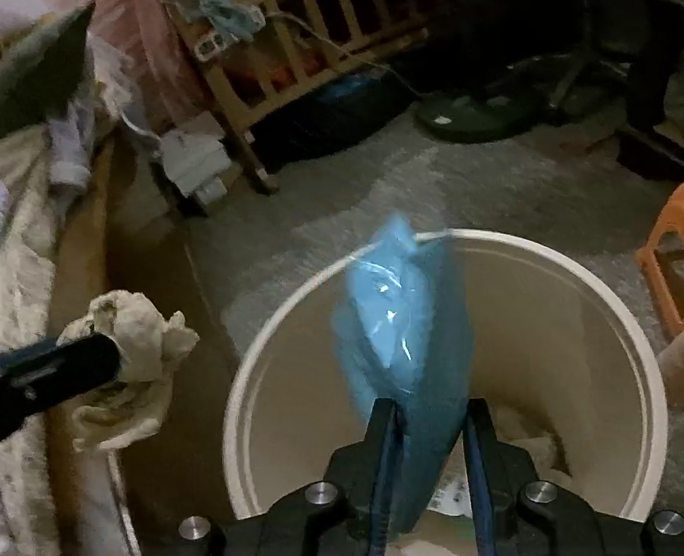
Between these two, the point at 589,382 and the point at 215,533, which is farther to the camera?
the point at 589,382

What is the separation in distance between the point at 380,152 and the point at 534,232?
0.491 meters

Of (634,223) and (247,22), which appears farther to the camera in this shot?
(247,22)

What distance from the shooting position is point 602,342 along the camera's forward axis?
22.8 centimetres

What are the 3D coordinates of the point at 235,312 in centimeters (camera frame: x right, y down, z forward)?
(-23.1, 7.2, 88.2)

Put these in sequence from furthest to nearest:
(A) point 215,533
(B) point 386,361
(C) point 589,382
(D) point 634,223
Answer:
(D) point 634,223
(C) point 589,382
(B) point 386,361
(A) point 215,533

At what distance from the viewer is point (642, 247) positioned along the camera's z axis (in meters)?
0.595

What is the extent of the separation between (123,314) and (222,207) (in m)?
1.080

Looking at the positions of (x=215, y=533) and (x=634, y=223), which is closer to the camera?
(x=215, y=533)

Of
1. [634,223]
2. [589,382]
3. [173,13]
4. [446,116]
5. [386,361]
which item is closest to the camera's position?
[386,361]

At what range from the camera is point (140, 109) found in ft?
2.569

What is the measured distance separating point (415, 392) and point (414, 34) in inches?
45.94

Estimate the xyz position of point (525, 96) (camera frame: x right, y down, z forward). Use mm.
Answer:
(464, -496, 965)

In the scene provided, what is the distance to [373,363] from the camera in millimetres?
124

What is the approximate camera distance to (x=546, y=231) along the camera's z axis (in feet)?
2.352

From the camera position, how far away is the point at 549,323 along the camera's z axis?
0.931 feet

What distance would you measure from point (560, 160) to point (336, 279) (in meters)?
0.760

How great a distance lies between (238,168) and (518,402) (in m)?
0.990

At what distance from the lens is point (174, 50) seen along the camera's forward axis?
1.228 meters

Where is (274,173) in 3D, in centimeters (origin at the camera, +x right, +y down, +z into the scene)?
(-20.2, -29.8, 117.4)

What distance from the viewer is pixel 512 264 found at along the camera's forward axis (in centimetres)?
27.8

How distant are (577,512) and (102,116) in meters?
0.762

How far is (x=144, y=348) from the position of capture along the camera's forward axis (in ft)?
0.480
